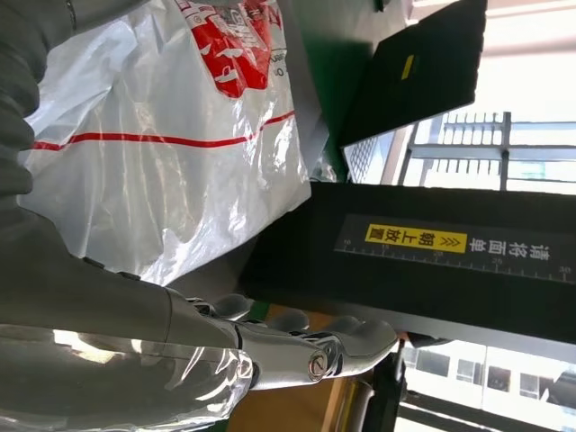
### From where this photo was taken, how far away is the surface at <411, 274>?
14.7in

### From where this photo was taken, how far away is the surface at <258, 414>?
17.6in

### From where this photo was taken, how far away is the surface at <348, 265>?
15.5in

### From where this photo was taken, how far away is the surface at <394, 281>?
14.7in

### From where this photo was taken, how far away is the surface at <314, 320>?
18.3in

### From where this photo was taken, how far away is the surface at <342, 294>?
14.8in

